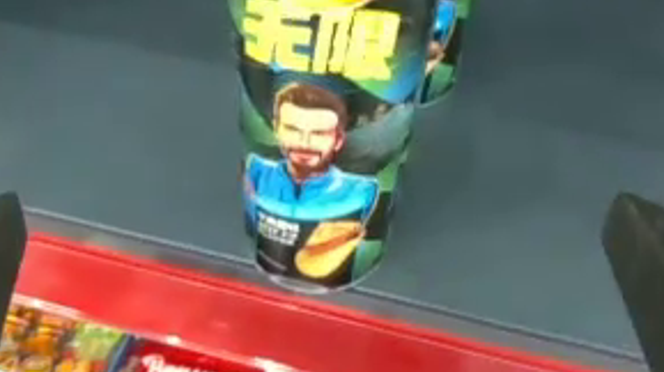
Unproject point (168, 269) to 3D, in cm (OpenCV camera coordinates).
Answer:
(-7.5, 3.9, 33.8)

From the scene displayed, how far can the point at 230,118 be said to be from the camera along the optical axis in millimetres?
415

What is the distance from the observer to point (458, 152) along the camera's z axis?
0.405 m

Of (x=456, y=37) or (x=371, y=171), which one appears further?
(x=456, y=37)

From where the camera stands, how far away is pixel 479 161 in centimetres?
40.2

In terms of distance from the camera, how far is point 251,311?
335 millimetres

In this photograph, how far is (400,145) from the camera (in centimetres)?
28.0

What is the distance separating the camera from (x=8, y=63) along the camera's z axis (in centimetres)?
43.7

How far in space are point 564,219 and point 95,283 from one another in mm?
227

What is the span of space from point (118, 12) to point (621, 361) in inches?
13.84

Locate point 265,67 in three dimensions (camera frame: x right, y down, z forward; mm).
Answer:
(-22, -38, 250)

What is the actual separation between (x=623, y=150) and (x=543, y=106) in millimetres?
49

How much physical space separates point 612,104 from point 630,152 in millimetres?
39

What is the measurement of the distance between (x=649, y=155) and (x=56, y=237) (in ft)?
1.006

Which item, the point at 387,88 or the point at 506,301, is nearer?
the point at 387,88

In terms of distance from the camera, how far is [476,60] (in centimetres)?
46.3

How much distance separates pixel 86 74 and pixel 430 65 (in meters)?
0.196

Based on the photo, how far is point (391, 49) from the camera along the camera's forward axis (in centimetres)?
24.0

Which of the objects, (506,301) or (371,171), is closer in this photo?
(371,171)

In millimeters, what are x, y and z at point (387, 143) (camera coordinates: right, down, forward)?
(19, -14, 272)

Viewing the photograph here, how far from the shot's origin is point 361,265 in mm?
327

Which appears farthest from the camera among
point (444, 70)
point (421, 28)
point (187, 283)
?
point (444, 70)

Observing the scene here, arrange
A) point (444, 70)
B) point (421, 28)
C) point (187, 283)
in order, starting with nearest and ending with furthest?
point (421, 28), point (187, 283), point (444, 70)
